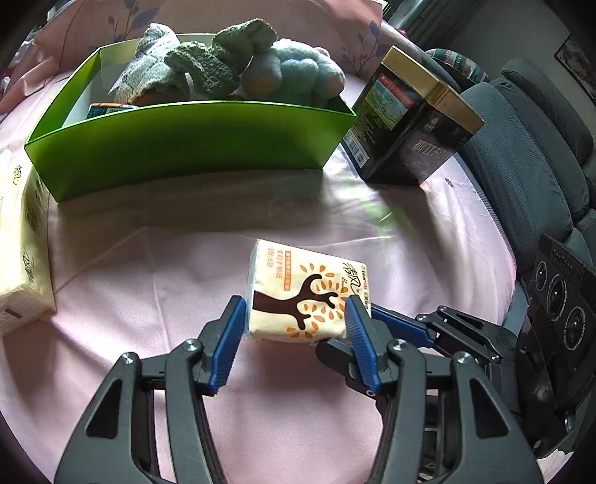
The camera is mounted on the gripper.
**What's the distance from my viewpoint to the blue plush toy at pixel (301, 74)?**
6.0 in.

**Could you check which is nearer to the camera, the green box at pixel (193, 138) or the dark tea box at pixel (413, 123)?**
The green box.

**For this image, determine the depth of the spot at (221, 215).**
6.4 in.

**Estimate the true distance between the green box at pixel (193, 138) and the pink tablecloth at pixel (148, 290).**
4.3 in.

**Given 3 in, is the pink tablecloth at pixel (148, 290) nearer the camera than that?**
No.

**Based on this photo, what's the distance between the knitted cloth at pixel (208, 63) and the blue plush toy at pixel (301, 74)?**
3.0 in.

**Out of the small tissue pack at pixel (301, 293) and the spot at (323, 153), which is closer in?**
The small tissue pack at pixel (301, 293).

